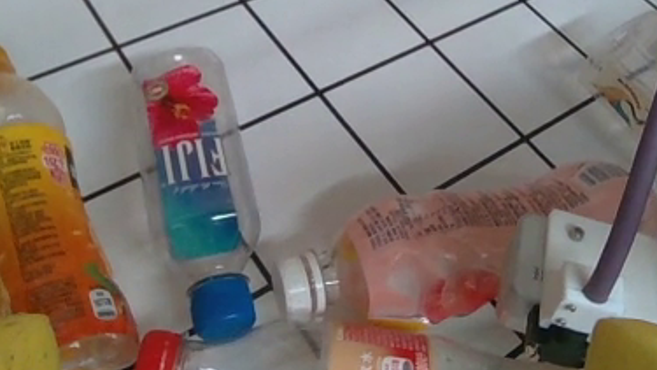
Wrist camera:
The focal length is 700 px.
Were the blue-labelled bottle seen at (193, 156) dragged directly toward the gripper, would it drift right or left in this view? right
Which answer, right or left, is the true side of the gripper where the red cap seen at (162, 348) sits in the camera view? left
